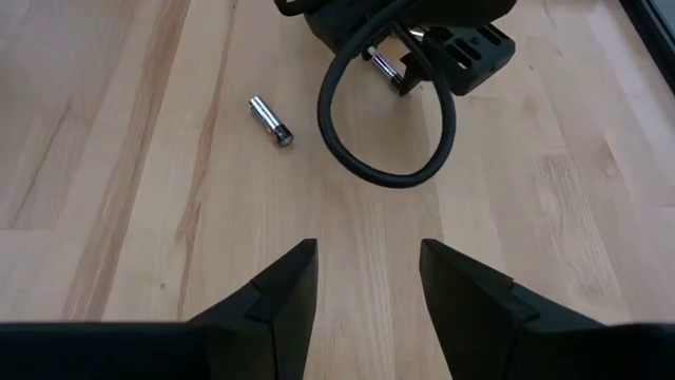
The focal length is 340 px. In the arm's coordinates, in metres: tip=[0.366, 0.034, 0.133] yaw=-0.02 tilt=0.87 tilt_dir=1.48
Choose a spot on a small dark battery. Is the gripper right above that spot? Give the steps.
Small dark battery: at (261, 110)
Going straight down, the gripper lands at: (335, 321)
Error right in the picture ~ -0.066 m
Error up in the picture ~ 0.165 m
Picture right, in the arm's axes = (cos(yaw), sin(yaw)) = (cos(-0.02), sin(-0.02)) = (1.000, -0.020)
Picture up, in the arm's axes = (-sin(yaw), cos(yaw)) = (0.020, 1.000)
Move = error right * picture right + error up * picture up = -0.066 * (1.000, -0.020) + 0.165 * (0.020, 1.000) = (-0.063, 0.166) m
New position = tip + move = (0.366, 0.034) + (-0.063, 0.166) = (0.303, 0.200) m
Distance to move = sqrt((-0.063)**2 + 0.166**2) = 0.178 m
Lined up (within 0.02 m)? 0.178 >= 0.02, so no
